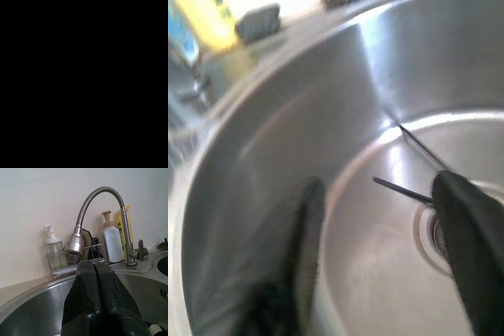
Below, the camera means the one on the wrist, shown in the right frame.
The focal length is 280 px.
Prompt: As seen in the photo, which lies farther from the camera: pixel (281, 224) or pixel (207, 14)? Answer in a sentence.
Response: Comparing how far pixel (281, 224) and pixel (207, 14) are from the camera, the farther is pixel (207, 14).

Prompt: Is it pixel (211, 110) or pixel (350, 183) that's closer to the camera? Answer in a sentence.
Response: Of pixel (211, 110) and pixel (350, 183), the camera is closer to pixel (211, 110).

Prompt: depth from camera for pixel (268, 114)
Answer in a sentence.
Response: The distance from the camera to pixel (268, 114) is 250 millimeters.

Prompt: Estimate how far pixel (268, 114) lies from pixel (207, 14) in the physical scene. Answer in a sentence.
Response: The segment joining pixel (207, 14) and pixel (268, 114) has a length of 140 millimeters.

Prompt: Give the depth of pixel (223, 118) relative to the camera. Answer in a sentence.
Response: Pixel (223, 118) sits 225 millimeters from the camera.

Prompt: Is distance camera to pixel (335, 29) smaller than 110 millimeters? Answer yes or no.
Response: no

Prompt: I'd like to know the distance between pixel (350, 183) and pixel (211, 110). Answer in a sentence.
Response: The 3D distance between pixel (350, 183) and pixel (211, 110) comes to 149 millimeters.

Prompt: Pixel (335, 29) from pixel (223, 118), distance? Answer in a sentence.
Response: The vector from pixel (335, 29) to pixel (223, 118) has a length of 128 millimeters.

